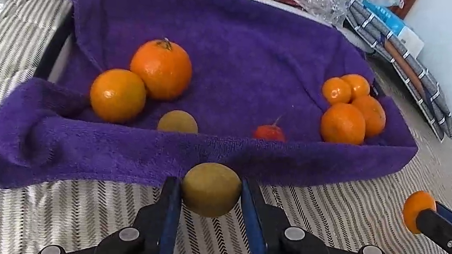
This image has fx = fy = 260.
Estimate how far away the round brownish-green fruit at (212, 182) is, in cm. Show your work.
True size ≈ 2.5 cm
Edge pixels: (200, 214), (220, 164)
Size in pixels = √((220 − 200)² + (214 − 164)²) = 54 px
Depth = focal length × true size / size in pixels = 260 × 2.5 / 54 = 12.0 cm
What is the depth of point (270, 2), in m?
0.318
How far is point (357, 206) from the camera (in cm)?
18.1
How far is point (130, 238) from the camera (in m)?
0.074
